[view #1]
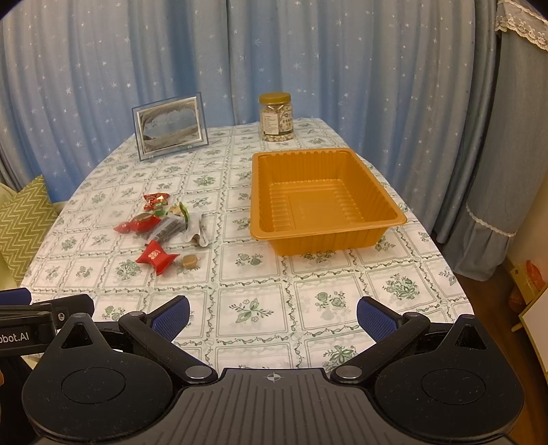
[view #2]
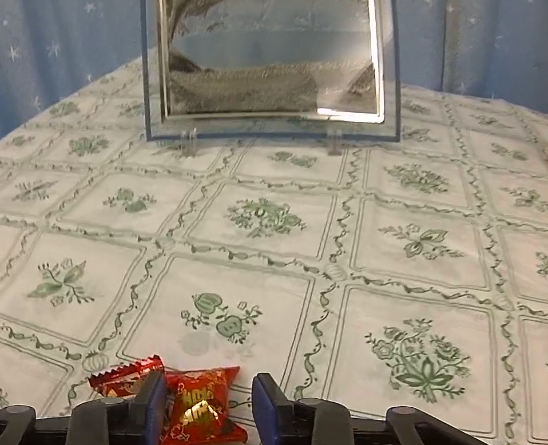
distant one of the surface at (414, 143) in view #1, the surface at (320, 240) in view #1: The surface at (414, 143) in view #1
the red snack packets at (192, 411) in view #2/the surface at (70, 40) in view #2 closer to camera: The red snack packets at (192, 411) in view #2
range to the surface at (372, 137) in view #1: 102.3 cm
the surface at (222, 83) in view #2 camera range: 34.8 cm
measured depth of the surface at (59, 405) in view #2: 16.4 cm
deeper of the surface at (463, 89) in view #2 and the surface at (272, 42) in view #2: The surface at (463, 89) in view #2
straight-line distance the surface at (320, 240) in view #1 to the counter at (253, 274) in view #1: 10.2 cm
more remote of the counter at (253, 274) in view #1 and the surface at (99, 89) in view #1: The surface at (99, 89) in view #1
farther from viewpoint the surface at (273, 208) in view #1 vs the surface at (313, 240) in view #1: The surface at (273, 208) in view #1
